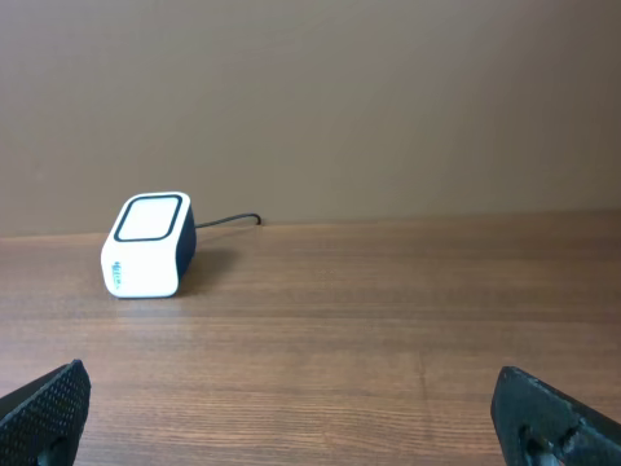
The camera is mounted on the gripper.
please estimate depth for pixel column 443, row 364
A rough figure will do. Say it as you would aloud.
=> Thirty-six centimetres.
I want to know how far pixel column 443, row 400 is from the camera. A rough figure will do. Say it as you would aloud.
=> Thirty-two centimetres.
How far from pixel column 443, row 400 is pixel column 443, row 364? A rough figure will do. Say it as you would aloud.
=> Four centimetres.
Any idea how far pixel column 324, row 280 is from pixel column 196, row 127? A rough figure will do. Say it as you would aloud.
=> Twenty-nine centimetres.
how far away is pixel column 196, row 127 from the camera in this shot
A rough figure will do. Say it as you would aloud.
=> Fifty-nine centimetres.
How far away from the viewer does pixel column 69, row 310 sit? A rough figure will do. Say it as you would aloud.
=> Forty-seven centimetres.
